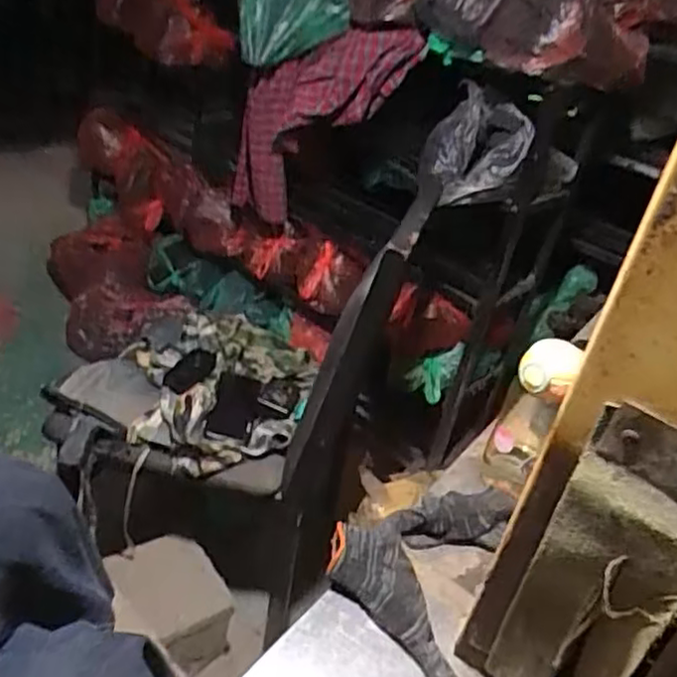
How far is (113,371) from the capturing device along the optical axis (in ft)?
3.83

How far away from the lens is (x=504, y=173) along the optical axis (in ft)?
4.19

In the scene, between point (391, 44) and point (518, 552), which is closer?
point (518, 552)

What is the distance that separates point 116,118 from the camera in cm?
179.9

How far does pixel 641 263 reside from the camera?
401 mm

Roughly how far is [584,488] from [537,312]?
4.583ft

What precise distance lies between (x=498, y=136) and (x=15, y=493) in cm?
103.3

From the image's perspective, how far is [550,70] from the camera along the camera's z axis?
1.18 m

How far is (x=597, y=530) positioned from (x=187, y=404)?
791mm

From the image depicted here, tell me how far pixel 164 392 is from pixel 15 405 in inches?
29.84

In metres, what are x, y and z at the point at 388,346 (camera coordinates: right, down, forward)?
(0.114, 0.019, 1.542)

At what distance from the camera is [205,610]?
115.6 cm

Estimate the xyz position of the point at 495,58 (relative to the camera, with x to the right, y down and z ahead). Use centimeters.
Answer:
(28.2, -50.2, 121.4)

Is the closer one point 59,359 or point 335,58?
point 335,58

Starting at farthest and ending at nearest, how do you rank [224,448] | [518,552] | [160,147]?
[160,147] > [224,448] > [518,552]

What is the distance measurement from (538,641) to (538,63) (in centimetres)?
98.3

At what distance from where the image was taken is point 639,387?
425 mm

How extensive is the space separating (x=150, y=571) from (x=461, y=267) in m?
0.97

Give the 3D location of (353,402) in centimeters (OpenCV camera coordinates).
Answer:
(3.8, 15.9, 168.3)

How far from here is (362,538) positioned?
67.7 cm

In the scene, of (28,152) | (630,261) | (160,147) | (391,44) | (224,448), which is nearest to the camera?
(630,261)

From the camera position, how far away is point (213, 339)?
1.26 m
